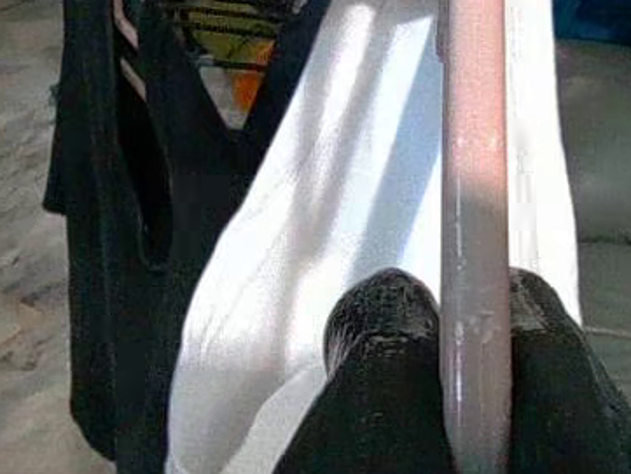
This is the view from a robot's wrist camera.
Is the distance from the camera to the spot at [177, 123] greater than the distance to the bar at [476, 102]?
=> Yep
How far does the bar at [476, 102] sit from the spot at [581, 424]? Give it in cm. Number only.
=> 3.8
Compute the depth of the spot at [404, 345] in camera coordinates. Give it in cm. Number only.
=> 7.3
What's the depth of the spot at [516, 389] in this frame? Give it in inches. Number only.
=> 2.6
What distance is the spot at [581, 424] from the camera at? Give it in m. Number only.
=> 0.060
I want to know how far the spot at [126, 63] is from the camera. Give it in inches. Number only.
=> 20.4
